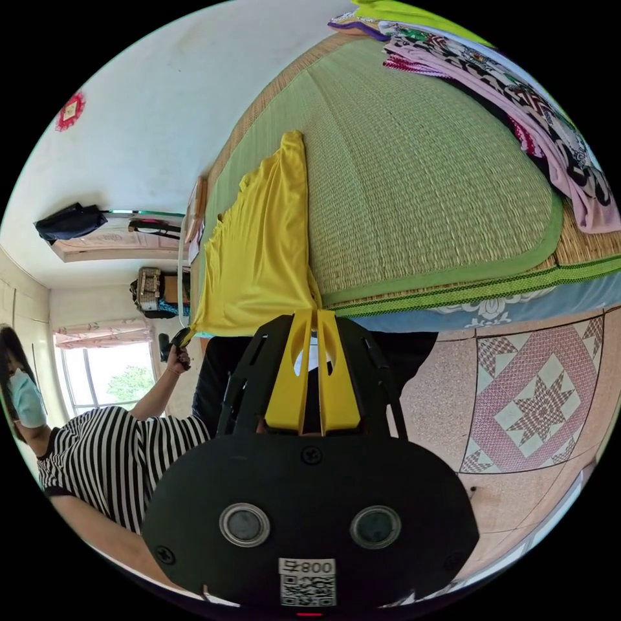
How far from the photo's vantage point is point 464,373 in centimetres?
53.4

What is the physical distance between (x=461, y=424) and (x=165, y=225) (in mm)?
2362

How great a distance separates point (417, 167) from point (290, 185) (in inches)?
8.73

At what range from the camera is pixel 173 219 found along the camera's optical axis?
1.18 meters

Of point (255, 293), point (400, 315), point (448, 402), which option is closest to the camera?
point (400, 315)

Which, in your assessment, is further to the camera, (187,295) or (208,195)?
(187,295)

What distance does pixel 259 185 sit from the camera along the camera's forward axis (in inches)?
14.45

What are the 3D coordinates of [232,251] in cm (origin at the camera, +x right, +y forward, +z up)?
(-24.9, 50.8, 19.4)

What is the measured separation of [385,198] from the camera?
17.7cm

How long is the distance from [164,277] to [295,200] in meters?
2.83

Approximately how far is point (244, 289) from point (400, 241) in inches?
14.09

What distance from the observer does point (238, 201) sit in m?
0.48

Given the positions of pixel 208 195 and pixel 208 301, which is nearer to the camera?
pixel 208 301

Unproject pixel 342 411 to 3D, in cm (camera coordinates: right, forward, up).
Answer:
(1.1, 6.3, -3.7)

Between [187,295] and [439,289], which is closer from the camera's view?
[439,289]

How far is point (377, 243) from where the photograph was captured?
187 millimetres

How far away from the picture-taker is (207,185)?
0.88m

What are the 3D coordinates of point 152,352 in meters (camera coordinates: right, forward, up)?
(-2.697, 2.309, -0.643)

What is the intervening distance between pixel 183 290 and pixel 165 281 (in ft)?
1.06

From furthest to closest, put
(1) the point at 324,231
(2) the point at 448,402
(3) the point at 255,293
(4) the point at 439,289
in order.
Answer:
(2) the point at 448,402
(3) the point at 255,293
(1) the point at 324,231
(4) the point at 439,289

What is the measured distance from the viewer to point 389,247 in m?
0.18

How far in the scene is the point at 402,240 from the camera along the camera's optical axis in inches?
6.63

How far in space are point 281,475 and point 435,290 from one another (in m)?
0.18
